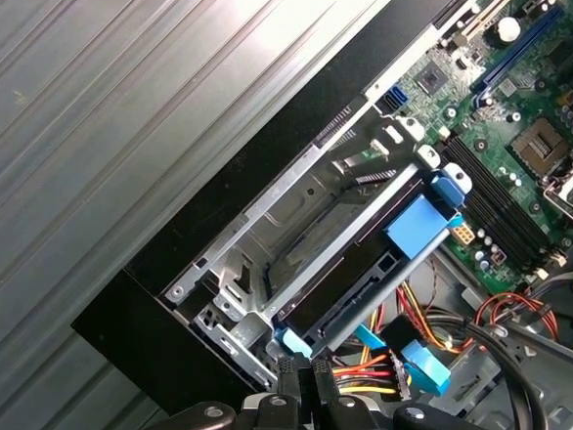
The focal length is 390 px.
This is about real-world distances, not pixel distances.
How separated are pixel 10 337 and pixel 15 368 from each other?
29 mm

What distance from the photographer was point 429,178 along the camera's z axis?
19.7cm

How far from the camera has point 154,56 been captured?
1.099 ft

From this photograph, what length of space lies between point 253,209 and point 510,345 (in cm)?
28.4

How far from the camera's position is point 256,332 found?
0.640ft

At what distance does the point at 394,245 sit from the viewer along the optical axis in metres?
0.195

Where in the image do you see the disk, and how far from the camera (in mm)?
[349, 270], 197 mm

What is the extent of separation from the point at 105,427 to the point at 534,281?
41.3 centimetres

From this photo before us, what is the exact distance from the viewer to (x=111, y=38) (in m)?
0.330

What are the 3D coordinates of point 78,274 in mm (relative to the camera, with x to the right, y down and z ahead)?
(-185, 53, 337)

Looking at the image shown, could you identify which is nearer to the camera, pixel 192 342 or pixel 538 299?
pixel 192 342

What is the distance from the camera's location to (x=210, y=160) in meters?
0.344

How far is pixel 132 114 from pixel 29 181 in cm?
10.6

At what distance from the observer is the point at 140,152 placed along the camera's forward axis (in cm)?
33.8

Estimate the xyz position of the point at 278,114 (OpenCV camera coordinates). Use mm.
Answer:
(-4, -43, 169)

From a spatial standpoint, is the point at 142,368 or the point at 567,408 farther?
the point at 567,408

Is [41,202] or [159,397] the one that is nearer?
[159,397]

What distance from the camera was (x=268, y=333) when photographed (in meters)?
0.193
